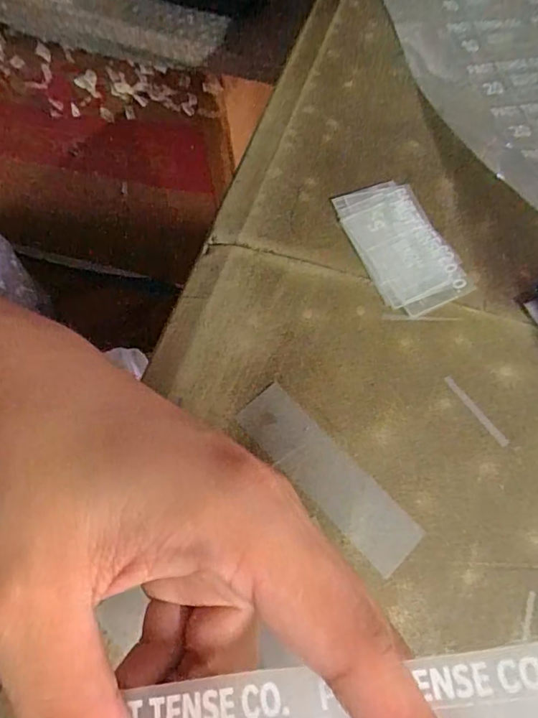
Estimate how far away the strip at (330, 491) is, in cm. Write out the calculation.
Edges: (251, 400), (407, 558)
True size ≈ 9.3 cm
Size in pixels = √((407 − 251)² + (558 − 400)²) = 222 px
Focal length ≈ 500 px
Distance = focal length × true size / size in pixels = 500 × 9.3 / 222 = 20.9 cm
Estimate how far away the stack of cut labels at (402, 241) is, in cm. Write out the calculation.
Edges: (366, 188), (434, 310)
True size ≈ 7.1 cm
Size in pixels = √((434 − 366)² + (310 − 188)²) = 140 px
Distance = focal length × true size / size in pixels = 500 × 7.1 / 140 = 25.4 cm
